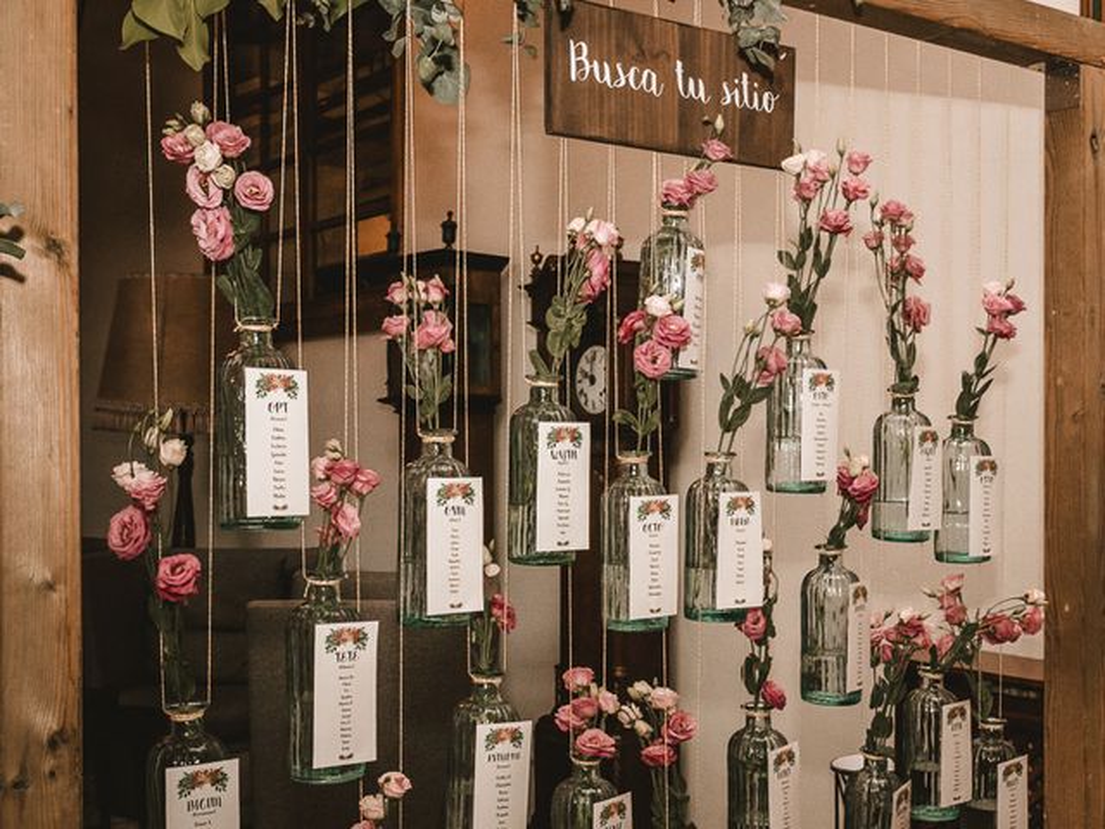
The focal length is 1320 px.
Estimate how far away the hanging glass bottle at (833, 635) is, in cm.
204.7
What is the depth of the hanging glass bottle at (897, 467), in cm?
214.1
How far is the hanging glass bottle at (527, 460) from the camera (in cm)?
170.6
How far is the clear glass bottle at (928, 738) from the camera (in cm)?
219.7
